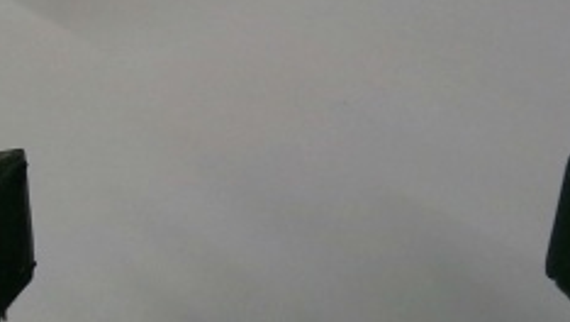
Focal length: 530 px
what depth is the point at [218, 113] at Approx. 229 millimeters.
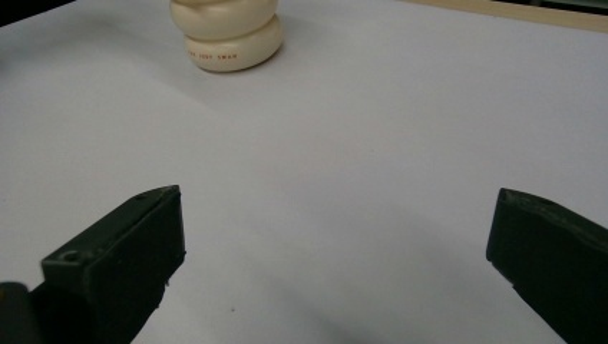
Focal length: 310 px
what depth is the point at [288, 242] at Approx. 181 millimeters.
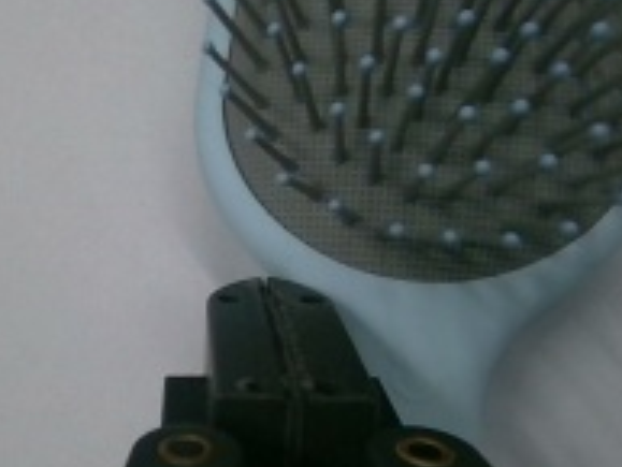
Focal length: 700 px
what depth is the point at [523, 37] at Approx. 89 millimeters.
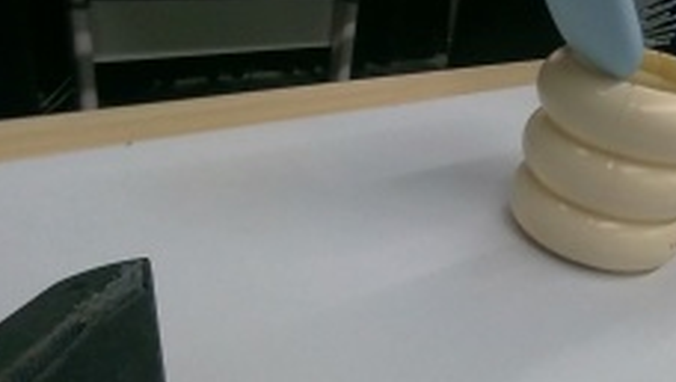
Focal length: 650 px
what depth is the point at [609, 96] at Approx. 289 millimeters.
